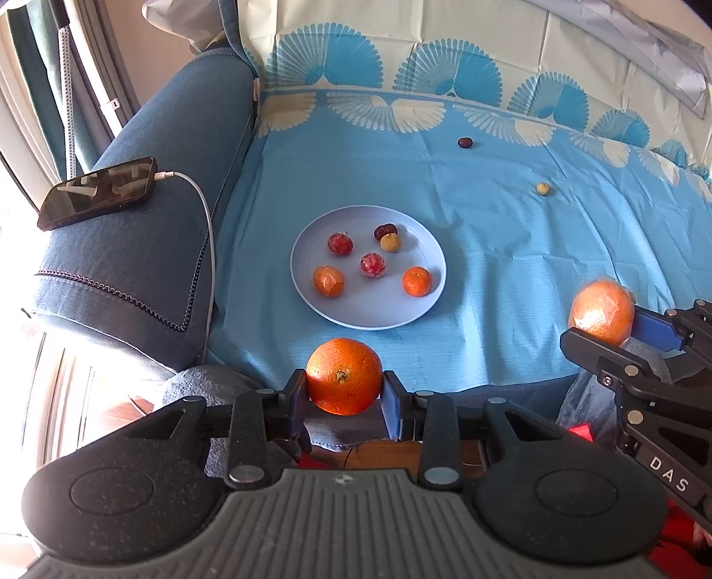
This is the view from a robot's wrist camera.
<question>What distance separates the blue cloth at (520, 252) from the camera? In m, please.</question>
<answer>0.45 m</answer>
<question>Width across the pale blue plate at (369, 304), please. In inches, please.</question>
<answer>8 in</answer>
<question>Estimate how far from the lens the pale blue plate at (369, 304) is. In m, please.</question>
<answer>0.40 m</answer>
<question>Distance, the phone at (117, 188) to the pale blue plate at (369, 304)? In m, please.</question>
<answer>0.33 m</answer>
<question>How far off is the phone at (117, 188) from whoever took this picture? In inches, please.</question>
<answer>11 in</answer>
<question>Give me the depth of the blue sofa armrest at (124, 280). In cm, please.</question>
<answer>26 cm</answer>
